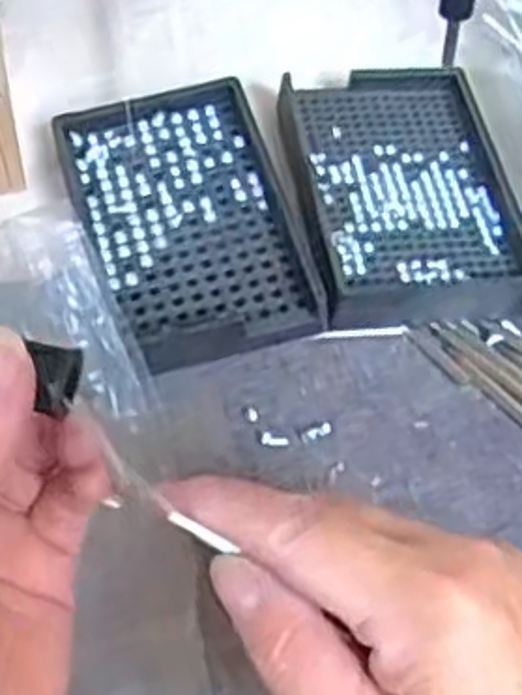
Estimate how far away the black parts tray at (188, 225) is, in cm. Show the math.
Opposite edges: (139, 98), (237, 354)
True span ≈ 11.8 cm
Span in the image = √((237 - 139)² + (354 - 98)²) = 274 px
Focal length ≈ 1050 px
Depth = focal length × true span / span in the image = 1050 × 11.8 / 274 = 45.2 cm
